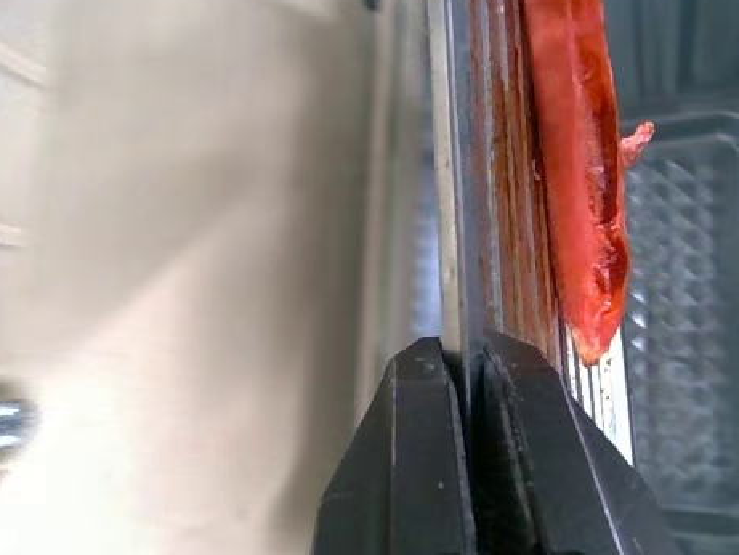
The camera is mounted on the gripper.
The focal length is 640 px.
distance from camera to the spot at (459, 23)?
It's 104 mm away.

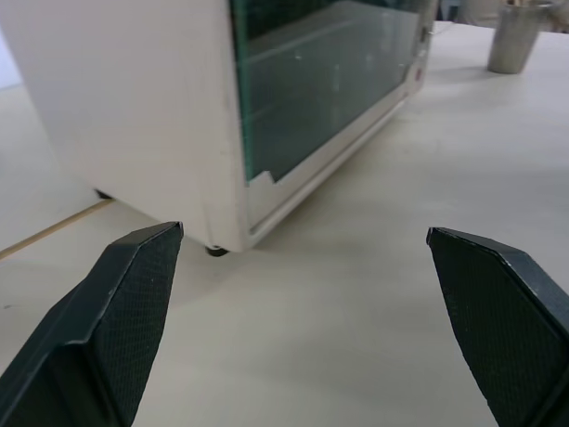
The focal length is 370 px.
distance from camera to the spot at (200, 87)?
It's 155 mm away.

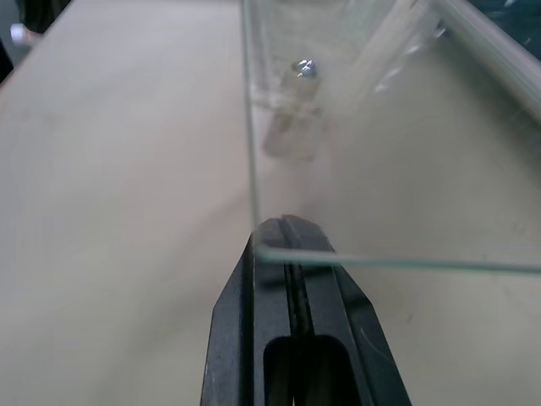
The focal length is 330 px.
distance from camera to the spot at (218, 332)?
It's 61 mm away.

